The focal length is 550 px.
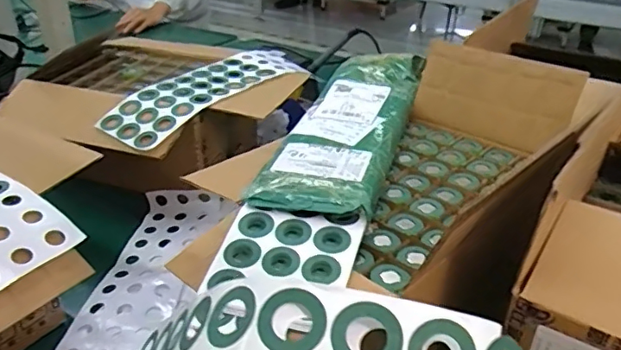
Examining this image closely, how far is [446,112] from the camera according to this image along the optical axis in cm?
70.2

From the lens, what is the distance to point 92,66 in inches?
33.99

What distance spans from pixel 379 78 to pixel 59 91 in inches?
17.86

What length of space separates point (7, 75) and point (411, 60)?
67.1 centimetres

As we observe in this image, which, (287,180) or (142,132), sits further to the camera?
(142,132)

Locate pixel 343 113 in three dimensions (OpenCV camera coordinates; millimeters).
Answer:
(36, -70, 648)

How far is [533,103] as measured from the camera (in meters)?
0.626

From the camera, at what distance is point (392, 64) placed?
0.771 metres

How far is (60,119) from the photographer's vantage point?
714 millimetres

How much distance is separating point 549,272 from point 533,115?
0.832 feet

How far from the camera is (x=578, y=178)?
1.771 feet

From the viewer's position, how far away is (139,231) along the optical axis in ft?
2.452

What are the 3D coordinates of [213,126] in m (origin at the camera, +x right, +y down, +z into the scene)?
(-0.140, -0.069, 0.788)

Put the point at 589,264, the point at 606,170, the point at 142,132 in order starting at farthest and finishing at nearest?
the point at 142,132
the point at 606,170
the point at 589,264

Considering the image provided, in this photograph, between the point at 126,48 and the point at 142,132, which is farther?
the point at 126,48

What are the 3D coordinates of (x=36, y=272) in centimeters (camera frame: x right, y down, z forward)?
(-24.2, 8.6, 46.4)

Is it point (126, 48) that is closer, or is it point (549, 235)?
point (549, 235)

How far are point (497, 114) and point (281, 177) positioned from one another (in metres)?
0.284

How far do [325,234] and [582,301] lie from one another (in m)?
0.199

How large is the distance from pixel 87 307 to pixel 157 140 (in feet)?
0.727

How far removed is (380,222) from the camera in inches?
20.58

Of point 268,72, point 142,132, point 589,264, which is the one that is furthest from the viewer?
point 268,72

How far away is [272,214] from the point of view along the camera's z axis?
1.607 feet
